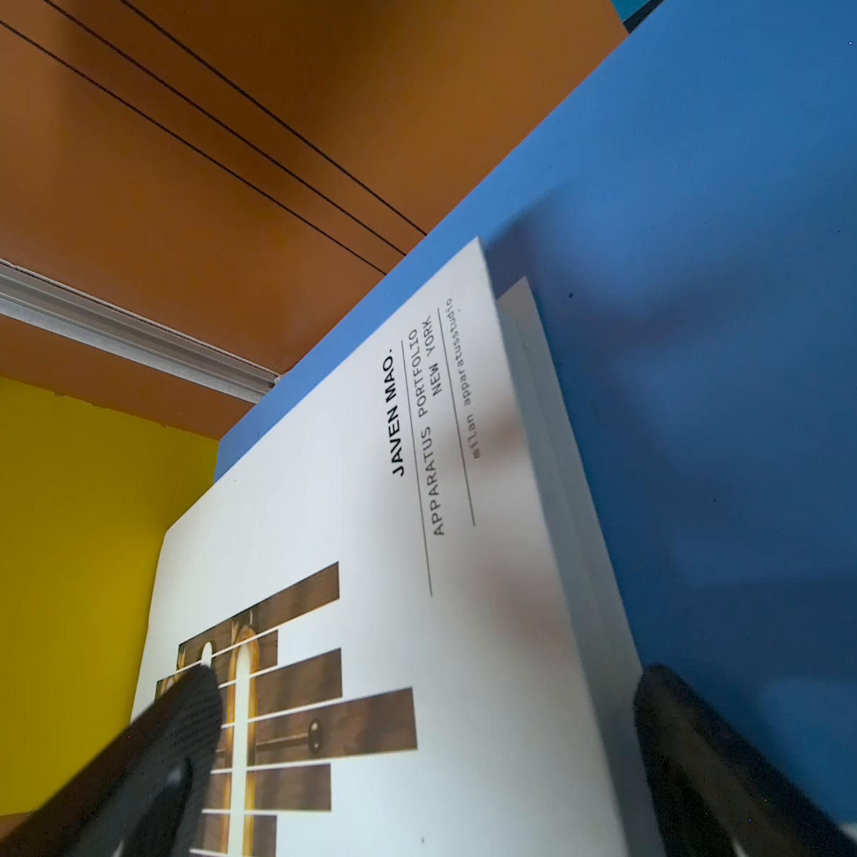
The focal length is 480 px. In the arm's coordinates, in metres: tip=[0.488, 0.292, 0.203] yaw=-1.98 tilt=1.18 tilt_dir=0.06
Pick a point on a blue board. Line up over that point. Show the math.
Blue board: at (810, 218)
Spot straight below the gripper: (484, 690)
Offset right in the picture: about 0.084 m
Offset up in the picture: about 0.085 m
Picture right, in the arm's axes = (cos(yaw), sin(yaw)) = (cos(-1.98), sin(-1.98)) = (-0.398, -0.917)
Picture up, in the arm's axes = (-sin(yaw), cos(yaw)) = (0.917, -0.398)
Move = offset right * picture right + offset up * picture up = 0.084 * (-0.398, -0.917) + 0.085 * (0.917, -0.398) = (0.045, -0.111) m
Goal = tip + move = (0.488, 0.292) + (0.045, -0.111) = (0.533, 0.181) m
Length of the move = sqrt(0.045^2 + (-0.111)^2) = 0.120 m
Lined up before moving (within 0.02 m)? 0.120 >= 0.02, so no
